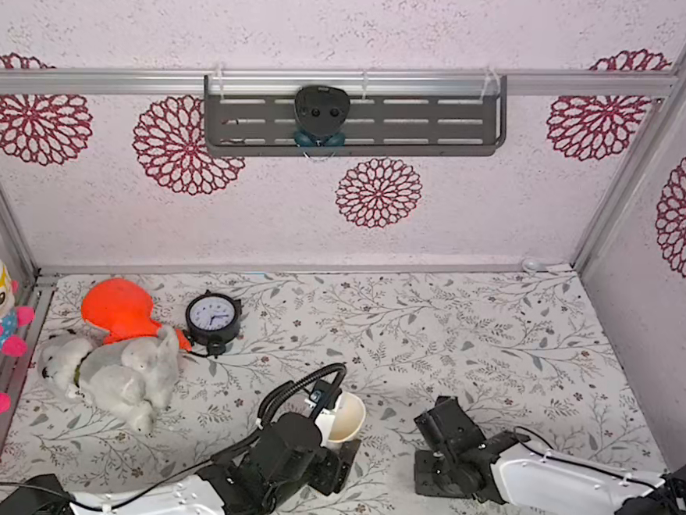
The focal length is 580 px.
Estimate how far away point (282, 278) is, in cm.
123.0
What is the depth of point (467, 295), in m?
1.201
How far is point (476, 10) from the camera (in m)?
0.882
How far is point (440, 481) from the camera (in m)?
0.807
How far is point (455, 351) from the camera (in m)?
1.112
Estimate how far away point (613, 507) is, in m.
0.506
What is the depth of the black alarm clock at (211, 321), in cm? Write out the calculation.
Edge pixels: (185, 310), (237, 332)
Actual span ≈ 11.2 cm
Span in the image = √((237 − 185)² + (332 − 310)²) = 56 px
Distance = focal length × actual span / span in the image = 580 × 11.2 / 56 = 116.0 cm
